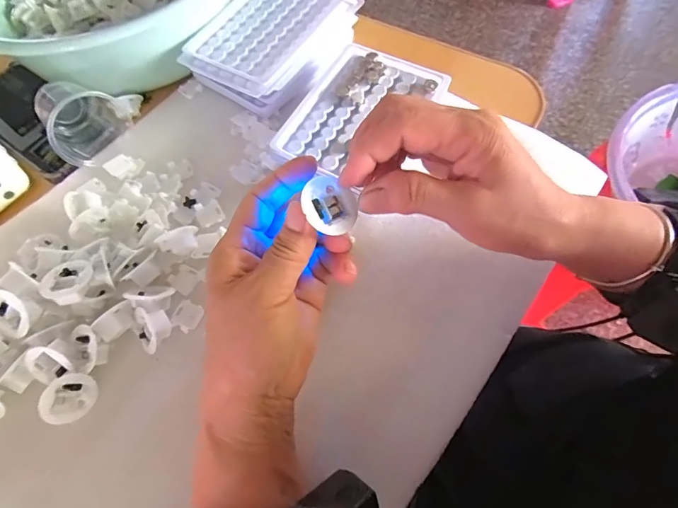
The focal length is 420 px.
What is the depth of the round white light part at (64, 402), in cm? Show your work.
Opposite edges: (39, 399), (97, 399)
True size ≈ 3.8 cm
Apparent size = 97 − 39 = 58 px
Depth = focal length × true size / apparent size = 420 × 3.8 / 58 = 27.5 cm
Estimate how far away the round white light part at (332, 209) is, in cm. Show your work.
Opposite edges: (329, 175), (329, 235)
True size ≈ 3.3 cm
Apparent size = 235 − 175 = 60 px
Depth = focal length × true size / apparent size = 420 × 3.3 / 60 = 23.1 cm
